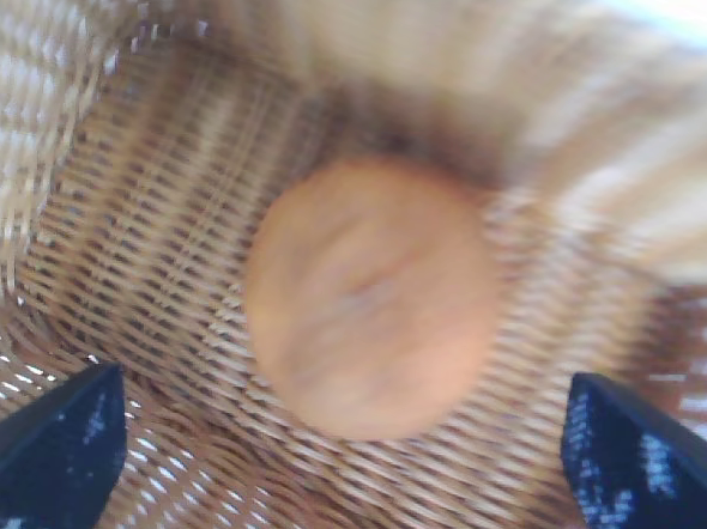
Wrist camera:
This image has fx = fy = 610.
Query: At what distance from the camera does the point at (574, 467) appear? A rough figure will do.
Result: 5 inches.
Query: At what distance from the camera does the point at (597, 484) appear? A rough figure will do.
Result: 4 inches.
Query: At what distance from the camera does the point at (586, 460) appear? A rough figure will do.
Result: 5 inches.
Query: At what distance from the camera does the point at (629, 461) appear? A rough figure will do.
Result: 4 inches.
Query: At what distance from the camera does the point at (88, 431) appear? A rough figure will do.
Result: 4 inches.
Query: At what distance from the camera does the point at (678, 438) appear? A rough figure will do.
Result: 4 inches.
